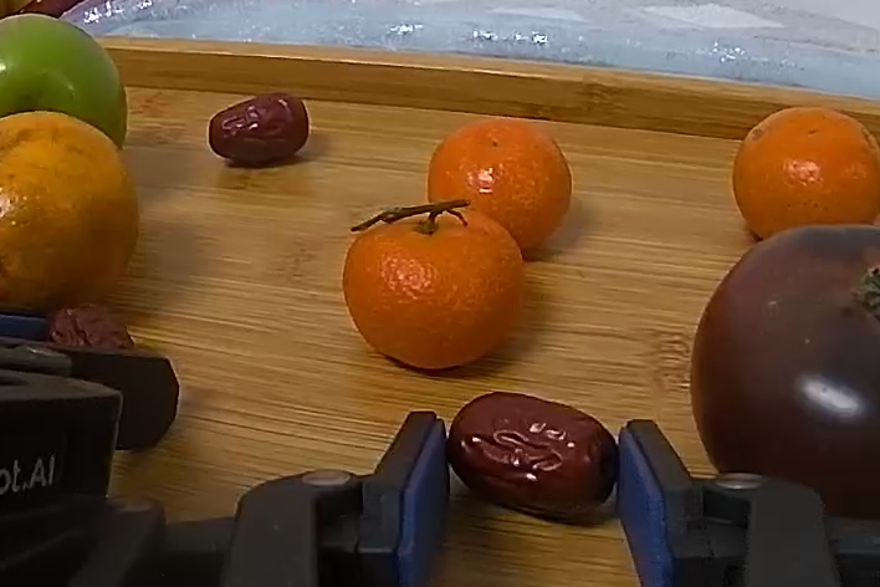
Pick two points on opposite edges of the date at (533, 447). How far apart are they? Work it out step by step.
Physical size ≈ 1.9 cm
Edge pixels: (517, 509), (546, 401)
Apparent size = sqrt((546 - 517)^2 + (509 - 401)^2) = 112 px
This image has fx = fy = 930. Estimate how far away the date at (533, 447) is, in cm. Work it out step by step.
Depth = focal length * physical size / apparent size = 930 * 1.9 / 112 = 15.8 cm
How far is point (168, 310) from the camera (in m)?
0.21
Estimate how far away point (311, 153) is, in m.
0.28
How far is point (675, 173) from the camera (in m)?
0.28
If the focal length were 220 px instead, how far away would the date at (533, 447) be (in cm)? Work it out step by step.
Depth = focal length * physical size / apparent size = 220 * 1.9 / 112 = 3.7 cm
